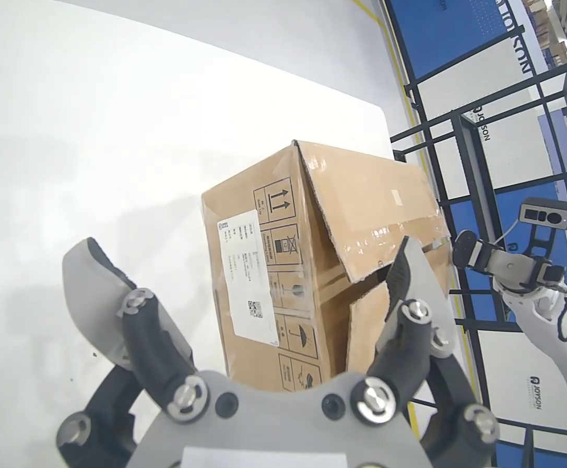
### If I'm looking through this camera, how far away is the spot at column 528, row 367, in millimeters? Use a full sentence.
In camera coordinates, the spot at column 528, row 367 has a depth of 2397 millimeters.

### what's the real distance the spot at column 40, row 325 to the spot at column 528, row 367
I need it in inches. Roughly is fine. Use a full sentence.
Measured in 3D, the distance from the spot at column 40, row 325 to the spot at column 528, row 367 is 147 inches.

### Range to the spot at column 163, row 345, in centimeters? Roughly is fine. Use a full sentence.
Seen from the camera, the spot at column 163, row 345 lies at a depth of 7 centimeters.

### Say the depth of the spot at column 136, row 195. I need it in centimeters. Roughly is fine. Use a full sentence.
The range from the camera to the spot at column 136, row 195 is 25 centimeters.

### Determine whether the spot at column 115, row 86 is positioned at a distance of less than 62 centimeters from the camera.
yes

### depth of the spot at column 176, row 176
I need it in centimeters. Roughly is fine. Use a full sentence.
Looking through the camera, the spot at column 176, row 176 is about 28 centimeters away.

